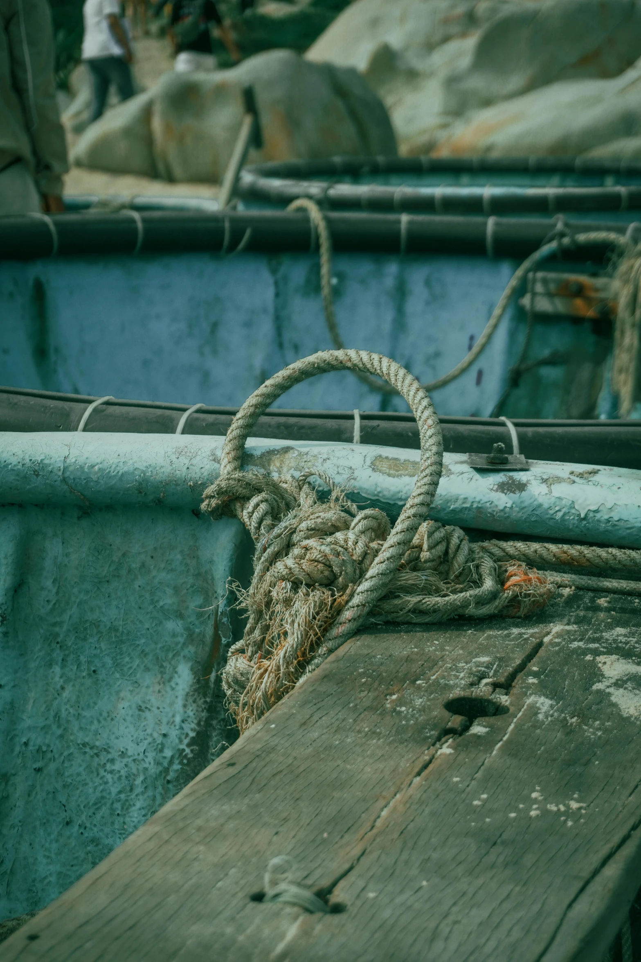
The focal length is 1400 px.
Please work out how wide the coiled rope @ <352, 550> is. Round it.
about 0.4 m
How much distance separates the camera from the thick natural fiber rope @ <498, 310>? Round it.
about 2.0 m
What is the depth value of the coiled rope @ <352, 550>? Round it.
about 1.4 m
